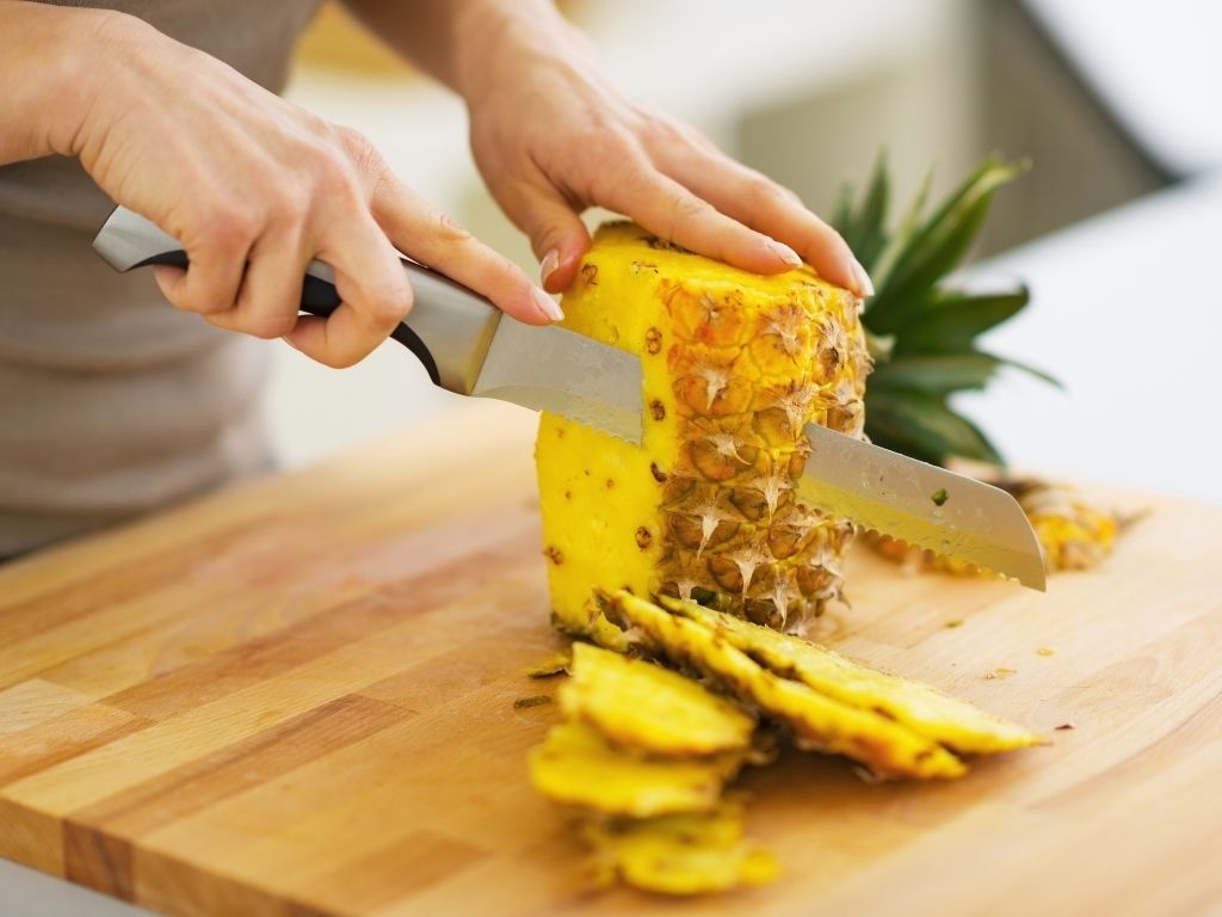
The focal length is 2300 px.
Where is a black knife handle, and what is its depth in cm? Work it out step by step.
Location: (423, 332)
Endpoints: (100, 233), (489, 343)
Size in the image = √((489 − 100)² + (343 − 233)²) = 404 px
Physical size ≈ 13.1 cm
Distance from the camera = focal length × physical size / size in the image = 2300 × 13.1 / 404 = 74.6 cm
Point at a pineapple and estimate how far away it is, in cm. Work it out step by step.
Location: (701, 436)
Endpoints: (619, 645), (729, 270)
Size in the image = √((729 − 619)² + (645 − 270)²) = 391 px
Physical size ≈ 12.9 cm
Distance from the camera = focal length × physical size / size in the image = 2300 × 12.9 / 391 = 75.9 cm
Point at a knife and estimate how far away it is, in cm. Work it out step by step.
Location: (613, 405)
Endpoints: (107, 221), (1038, 552)
Size in the image = √((1038 − 107)² + (552 − 221)²) = 988 px
Physical size ≈ 32.5 cm
Distance from the camera = focal length × physical size / size in the image = 2300 × 32.5 / 988 = 75.7 cm
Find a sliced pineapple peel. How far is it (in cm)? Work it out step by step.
Location: (865, 684)
Endpoints: (660, 601), (1037, 744)
Size in the image = √((1037 − 660)² + (744 − 601)²) = 403 px
Physical size ≈ 12.3 cm
Distance from the camera = focal length × physical size / size in the image = 2300 × 12.3 / 403 = 70.2 cm
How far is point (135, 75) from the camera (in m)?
0.718
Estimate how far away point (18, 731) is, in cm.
74.9
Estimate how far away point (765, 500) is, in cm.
75.7
